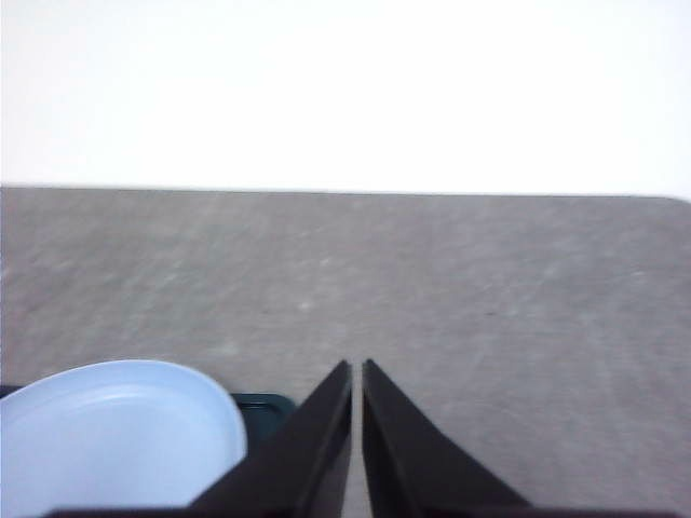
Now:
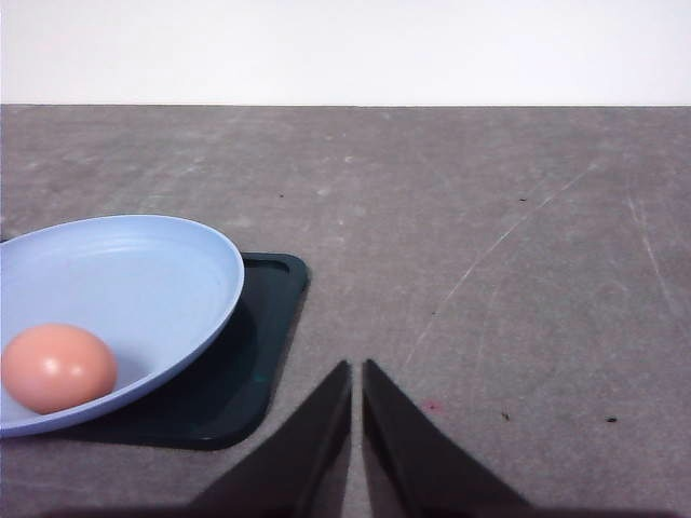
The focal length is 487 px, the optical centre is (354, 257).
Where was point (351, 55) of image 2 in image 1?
[322, 147]
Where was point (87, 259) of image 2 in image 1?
[81, 410]
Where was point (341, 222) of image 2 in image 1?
[325, 346]
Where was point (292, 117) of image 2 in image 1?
[265, 205]
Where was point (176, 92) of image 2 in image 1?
[147, 176]
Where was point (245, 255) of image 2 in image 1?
[236, 397]
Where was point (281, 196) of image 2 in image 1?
[264, 313]
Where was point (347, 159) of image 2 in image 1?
[324, 262]
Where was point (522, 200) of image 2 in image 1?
[489, 314]
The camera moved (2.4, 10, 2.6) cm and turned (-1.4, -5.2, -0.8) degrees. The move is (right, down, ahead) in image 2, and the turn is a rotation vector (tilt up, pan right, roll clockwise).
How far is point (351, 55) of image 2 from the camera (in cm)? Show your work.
In image 1: (322, 147)
Lens distortion: small
With the camera's turn undone = (322, 147) rotated by (1.4, 5.2, 0.8) degrees = (368, 134)
Shift in y = 134 − 55 = 79 px
Pixels from centre = 134 − 257 = -123 px
Depth = (focal length × move down − pixels from centre × move ahead) ÷ shift = (487 × 10 − (-123) × 2.6) ÷ 79 = (4870 − (-319.8)) ÷ 79 = 5189.8 ÷ 79 = 65.7 cm
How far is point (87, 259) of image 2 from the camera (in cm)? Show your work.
In image 1: (81, 410)
Lens distortion: small
With the camera's turn undone = (81, 410) rotated by (1.4, 5.2, 0.8) degrees = (136, 387)
Shift in y = 387 − 259 = 128 px
Pixels from centre = 387 − 257 = 130 px
Depth = (focal length × move down − pixels from centre × move ahead) ÷ shift = (487 × 10 − 130 × 2.6) ÷ 128 = (4870 − 338) ÷ 128 = 4532 ÷ 128 = 35.4 cm
